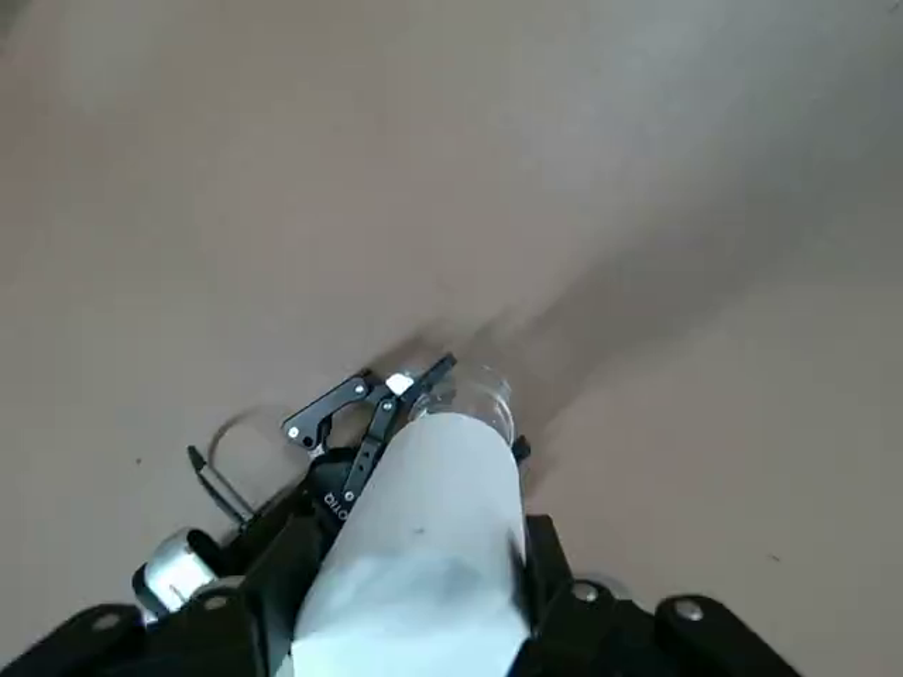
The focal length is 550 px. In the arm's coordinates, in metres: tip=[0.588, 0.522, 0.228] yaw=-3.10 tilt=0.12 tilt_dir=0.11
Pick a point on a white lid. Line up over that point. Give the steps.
White lid: at (423, 549)
Spot straight below the gripper: (423, 532)
Error right in the image ~ 0.007 m
Error up in the image ~ 0.015 m, ignoring height (the point only appears below the landing spot because of the viewpoint)
Image right, in the arm's axes = (cos(yaw), sin(yaw)) = (cos(-3.10), sin(-3.10)) = (-0.999, -0.042)
Image up, in the arm's axes = (-sin(yaw), cos(yaw)) = (0.042, -0.999)
Move = error right * image right + error up * image up = 0.007 * (-0.999, -0.042) + 0.015 * (0.042, -0.999) = (-0.006, -0.015) m
New position = tip + move = (0.588, 0.522) + (-0.006, -0.015) = (0.582, 0.507) m
Distance to move = sqrt((-0.006)**2 + (-0.015)**2) = 0.016 m
Already lined up (within 0.02 m)? 0.016 < 0.02, so yes
